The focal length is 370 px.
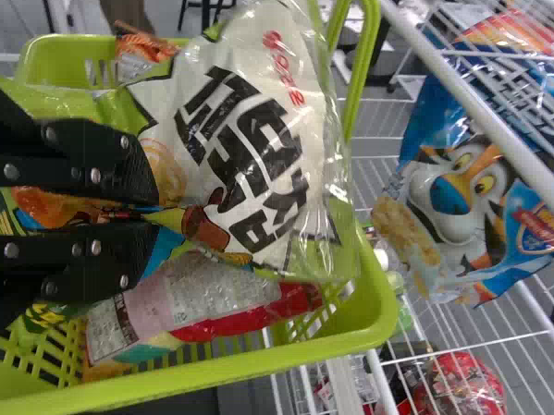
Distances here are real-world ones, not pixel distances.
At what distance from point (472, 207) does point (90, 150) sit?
1.260 feet

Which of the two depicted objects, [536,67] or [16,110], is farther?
[536,67]

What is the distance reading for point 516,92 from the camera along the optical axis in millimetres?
369

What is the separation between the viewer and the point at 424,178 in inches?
17.32

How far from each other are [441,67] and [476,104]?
4.5 cm

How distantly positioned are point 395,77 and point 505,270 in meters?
1.981

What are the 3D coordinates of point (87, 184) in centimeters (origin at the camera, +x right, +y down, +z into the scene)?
(-6.3, -0.8, 12.2)

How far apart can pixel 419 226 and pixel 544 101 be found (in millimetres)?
182

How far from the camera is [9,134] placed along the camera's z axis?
10.1 cm

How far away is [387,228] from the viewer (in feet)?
1.639

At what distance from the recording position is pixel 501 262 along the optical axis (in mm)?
371

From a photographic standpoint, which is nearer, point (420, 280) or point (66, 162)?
point (66, 162)

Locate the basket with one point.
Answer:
(375, 309)

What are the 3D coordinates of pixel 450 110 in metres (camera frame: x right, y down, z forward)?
(0.200, -0.112, 0.416)

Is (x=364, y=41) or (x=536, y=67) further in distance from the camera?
(x=536, y=67)

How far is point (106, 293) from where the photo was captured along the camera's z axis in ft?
0.429

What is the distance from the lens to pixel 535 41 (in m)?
0.392

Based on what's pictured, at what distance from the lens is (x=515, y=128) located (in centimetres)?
36.3
